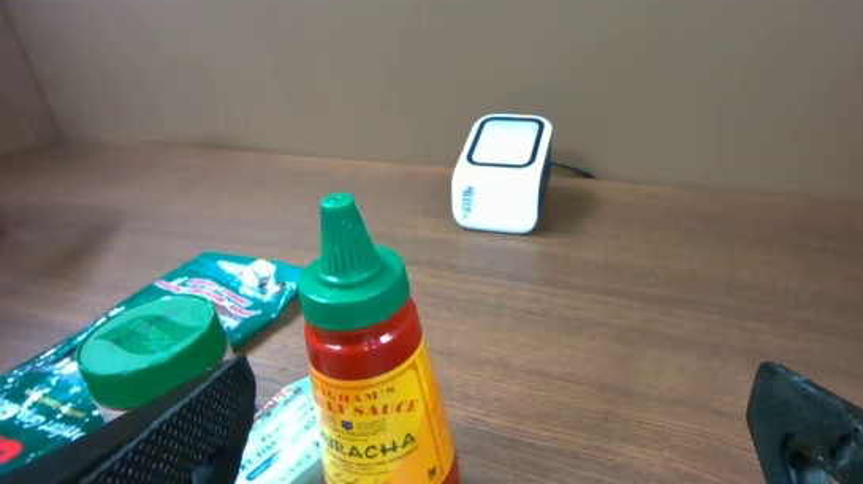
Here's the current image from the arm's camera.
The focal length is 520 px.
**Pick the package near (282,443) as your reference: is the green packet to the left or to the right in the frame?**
left

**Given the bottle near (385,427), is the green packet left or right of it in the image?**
left

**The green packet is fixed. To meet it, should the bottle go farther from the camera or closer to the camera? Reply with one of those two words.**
farther

